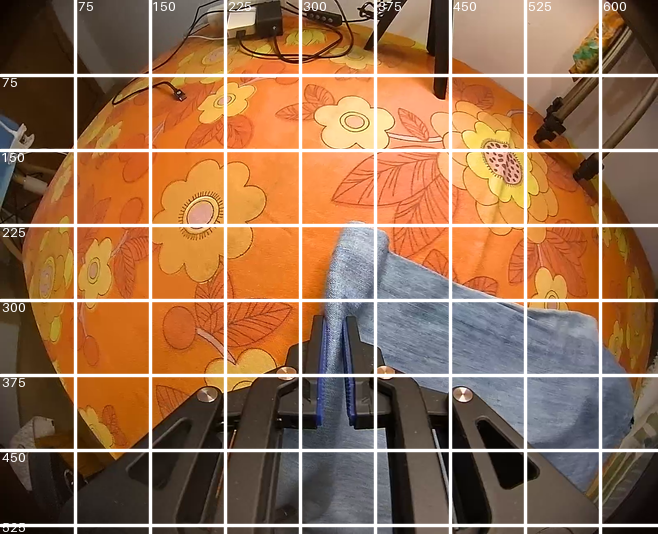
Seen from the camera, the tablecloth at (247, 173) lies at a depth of 0.195 m.
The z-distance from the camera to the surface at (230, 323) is 0.166 m.
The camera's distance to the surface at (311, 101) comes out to 0.217 m.
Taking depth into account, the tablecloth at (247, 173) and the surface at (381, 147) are 0.118 m apart.
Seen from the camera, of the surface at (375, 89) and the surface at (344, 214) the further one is the surface at (375, 89).
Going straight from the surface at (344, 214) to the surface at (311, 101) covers 0.137 m.
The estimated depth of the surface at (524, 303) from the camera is 0.165 m.
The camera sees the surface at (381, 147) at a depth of 0.200 m.
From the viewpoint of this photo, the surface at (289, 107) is 0.215 m away.
